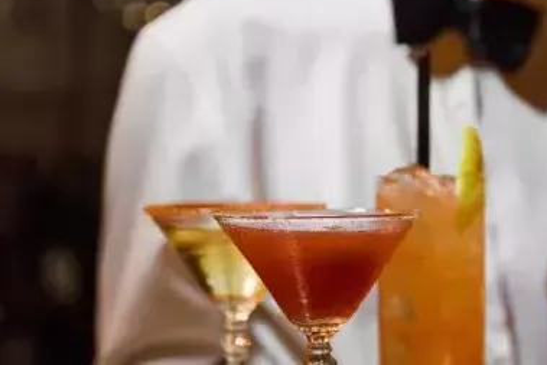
What is the longest dimension of the martini glass rim @ (x=321, y=215)? Round it.
0.11 metres
